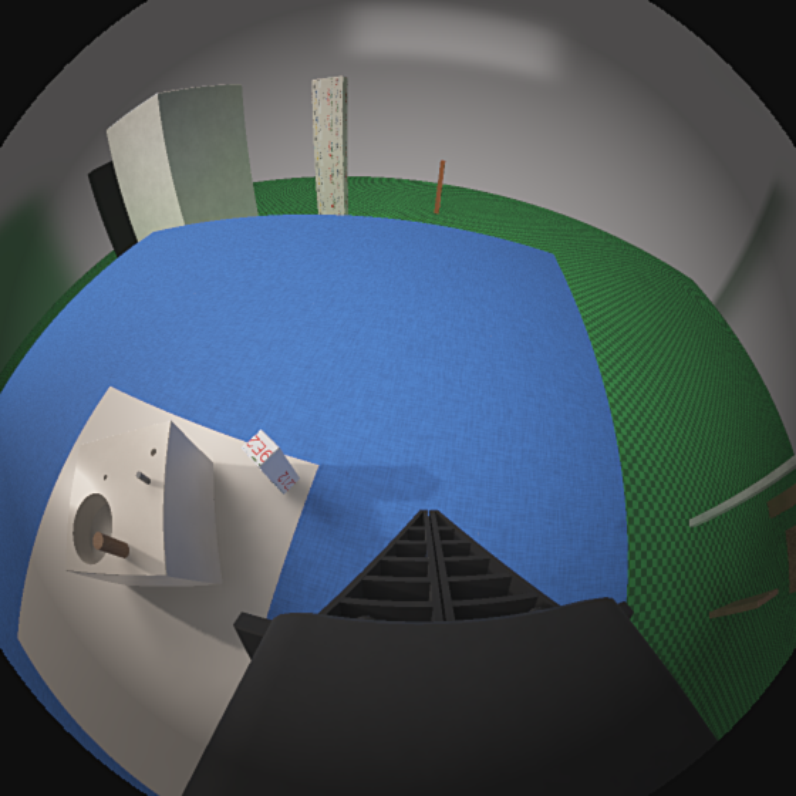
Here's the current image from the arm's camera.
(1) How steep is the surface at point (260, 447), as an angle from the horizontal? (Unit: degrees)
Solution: 0
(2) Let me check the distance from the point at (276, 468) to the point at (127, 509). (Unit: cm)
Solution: 11.3
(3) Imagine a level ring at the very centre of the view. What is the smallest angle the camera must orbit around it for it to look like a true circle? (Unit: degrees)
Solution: 36
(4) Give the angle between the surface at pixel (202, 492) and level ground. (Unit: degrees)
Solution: 90
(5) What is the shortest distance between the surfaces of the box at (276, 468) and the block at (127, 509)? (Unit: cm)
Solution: 5.2
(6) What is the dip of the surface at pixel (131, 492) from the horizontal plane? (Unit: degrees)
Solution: 0
